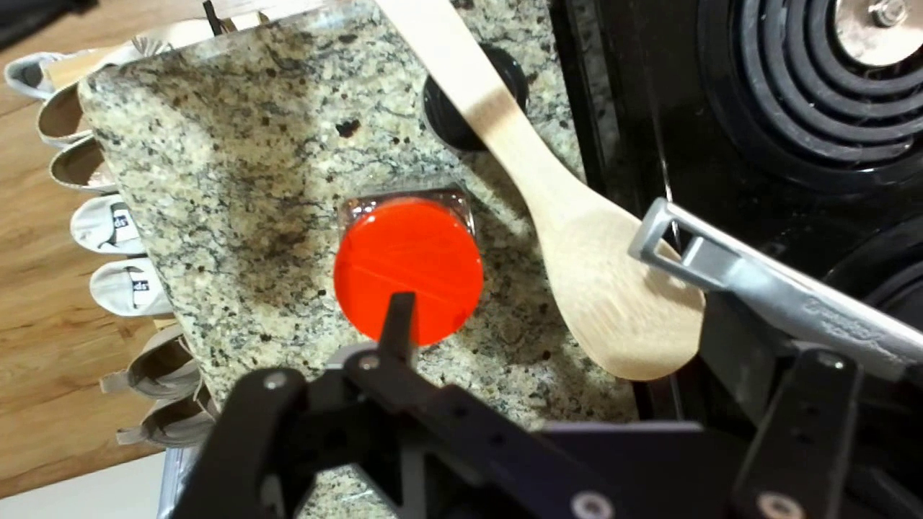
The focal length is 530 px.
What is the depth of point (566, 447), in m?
0.090
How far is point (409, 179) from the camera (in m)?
0.330
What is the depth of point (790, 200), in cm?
29.6
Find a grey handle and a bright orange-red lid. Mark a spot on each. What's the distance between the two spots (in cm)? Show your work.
Grey handle: pixel (799, 305), depth ≈ 18.5 cm
Bright orange-red lid: pixel (408, 247), depth ≈ 19.1 cm
Offset across the image ≈ 13.9 cm
Depth offset = 19.1 - 18.5 = 0.6 cm
Total distance = √(offset across the image² + depth offset²) = √(13.9² + 0.6²) = 13.9 cm
